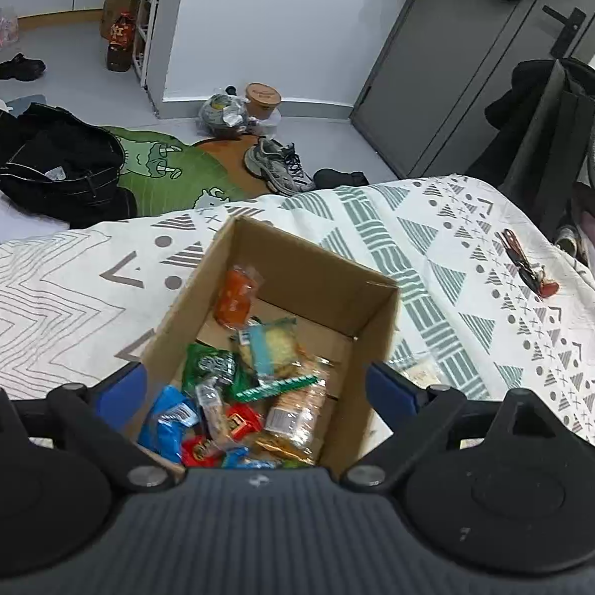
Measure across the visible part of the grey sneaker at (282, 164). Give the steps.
Physical size ≈ 14.1 cm
Edge pixels: (258, 178), (298, 157)
Size in pixels = sqrt((298 - 258)^2 + (178 - 157)^2) = 45 px
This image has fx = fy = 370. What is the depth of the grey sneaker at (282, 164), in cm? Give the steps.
Distance = focal length * physical size / size in pixels = 370 * 14.1 / 45 = 115.9 cm
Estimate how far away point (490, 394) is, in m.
0.369
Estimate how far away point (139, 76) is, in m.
1.347
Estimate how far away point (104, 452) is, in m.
0.065
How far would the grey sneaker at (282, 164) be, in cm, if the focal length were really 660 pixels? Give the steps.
Distance = focal length * physical size / size in pixels = 660 * 14.1 / 45 = 206.8 cm
